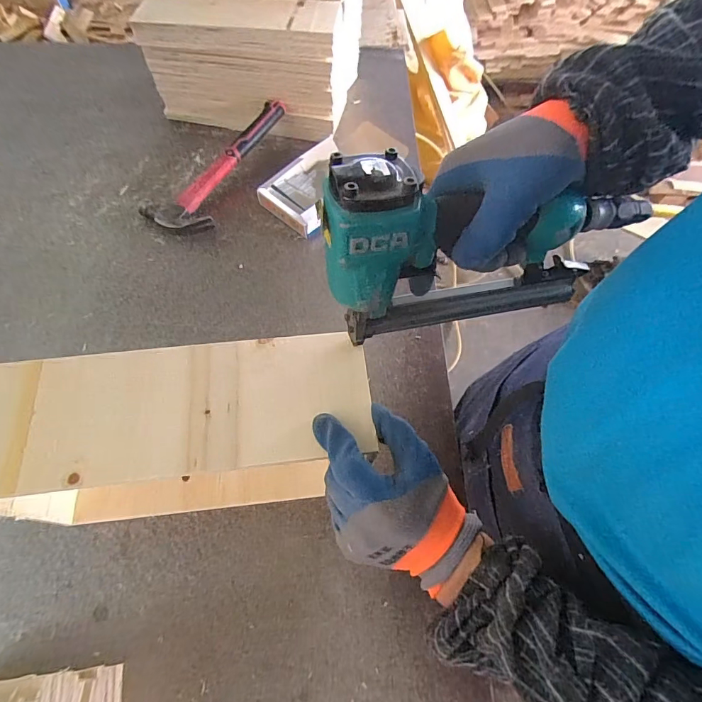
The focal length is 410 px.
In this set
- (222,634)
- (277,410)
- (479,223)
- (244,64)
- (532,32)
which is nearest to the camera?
(479,223)

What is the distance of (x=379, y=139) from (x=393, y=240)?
2.053ft

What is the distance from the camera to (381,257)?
0.889 ft

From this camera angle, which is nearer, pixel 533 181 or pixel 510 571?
pixel 533 181

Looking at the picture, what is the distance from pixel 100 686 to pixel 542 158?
1.871 feet

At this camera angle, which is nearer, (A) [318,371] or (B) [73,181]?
(A) [318,371]

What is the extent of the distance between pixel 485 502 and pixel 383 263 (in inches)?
12.25

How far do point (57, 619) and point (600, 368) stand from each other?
589 millimetres

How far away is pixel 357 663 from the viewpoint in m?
0.438

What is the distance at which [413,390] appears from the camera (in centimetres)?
59.2

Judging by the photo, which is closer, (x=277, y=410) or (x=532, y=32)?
(x=277, y=410)

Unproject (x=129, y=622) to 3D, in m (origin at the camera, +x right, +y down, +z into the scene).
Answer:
(-0.240, 0.295, 0.446)

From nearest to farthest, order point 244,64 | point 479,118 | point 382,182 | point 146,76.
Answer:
point 382,182, point 244,64, point 146,76, point 479,118

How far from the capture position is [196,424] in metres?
0.344

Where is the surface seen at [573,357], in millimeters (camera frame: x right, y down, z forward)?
(167, 5, 310)

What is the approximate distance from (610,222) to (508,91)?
7.247 feet

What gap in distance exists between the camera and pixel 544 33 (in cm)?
200.5

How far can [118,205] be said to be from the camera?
73.6cm

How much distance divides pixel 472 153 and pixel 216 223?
1.757 feet

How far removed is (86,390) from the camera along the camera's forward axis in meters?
0.355

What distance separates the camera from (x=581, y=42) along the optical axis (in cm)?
206.1

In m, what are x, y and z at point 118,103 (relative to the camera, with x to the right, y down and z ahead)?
(-0.498, -0.530, 0.881)

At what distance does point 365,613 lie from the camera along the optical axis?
0.458m
